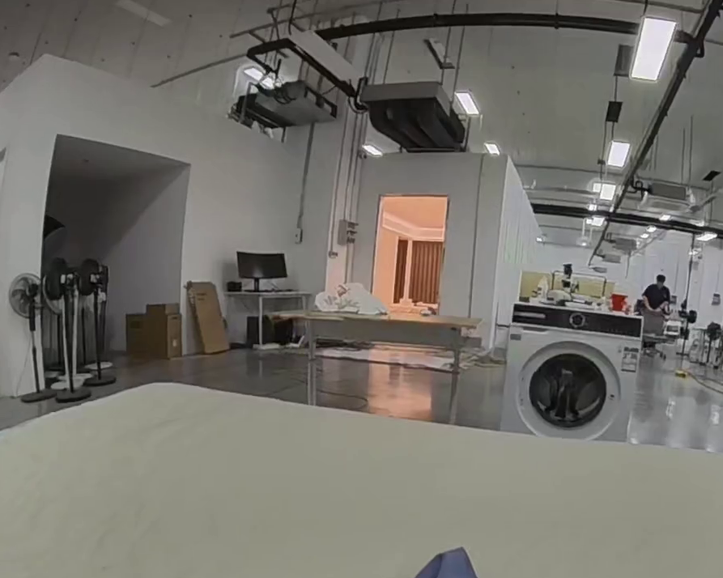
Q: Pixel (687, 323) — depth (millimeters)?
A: Pixel (687, 323) sits 5917 millimeters from the camera.
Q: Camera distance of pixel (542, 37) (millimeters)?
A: The depth of pixel (542, 37) is 6431 millimeters.
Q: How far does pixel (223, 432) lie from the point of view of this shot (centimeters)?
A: The distance from the camera to pixel (223, 432) is 88.9 centimeters.
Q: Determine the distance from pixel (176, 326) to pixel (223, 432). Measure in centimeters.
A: The Euclidean distance from pixel (176, 326) to pixel (223, 432) measures 495.5 centimeters.
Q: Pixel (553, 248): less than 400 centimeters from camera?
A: no
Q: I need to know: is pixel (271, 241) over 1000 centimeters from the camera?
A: no
